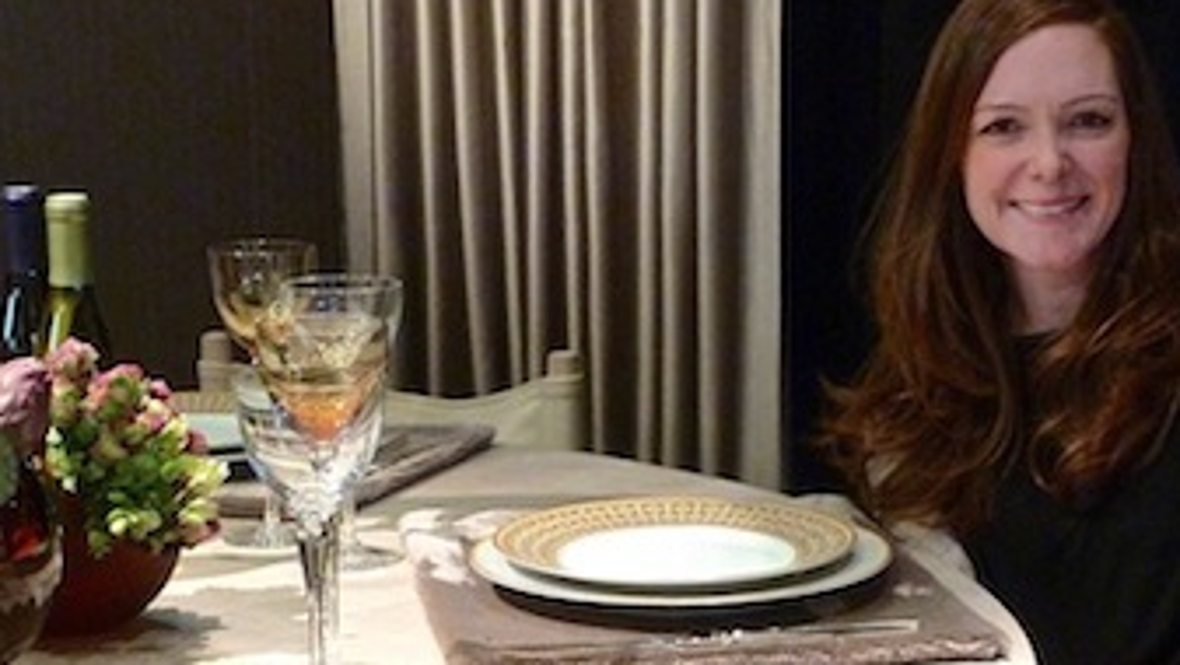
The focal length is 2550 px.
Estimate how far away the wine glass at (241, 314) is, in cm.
201.9
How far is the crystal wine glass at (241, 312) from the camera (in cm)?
201.9
